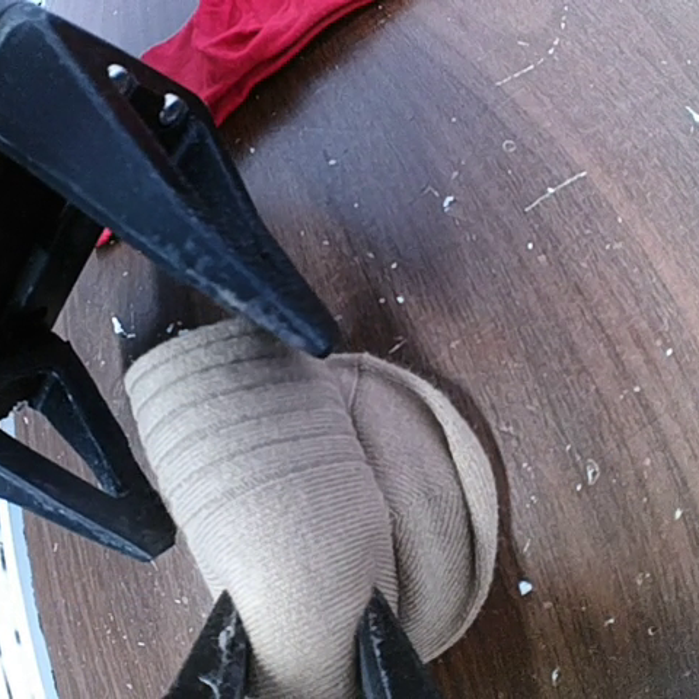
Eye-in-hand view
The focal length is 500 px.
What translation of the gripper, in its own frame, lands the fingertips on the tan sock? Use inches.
Right by 0.1 inches, up by 1.3 inches, forward by 0.1 inches.
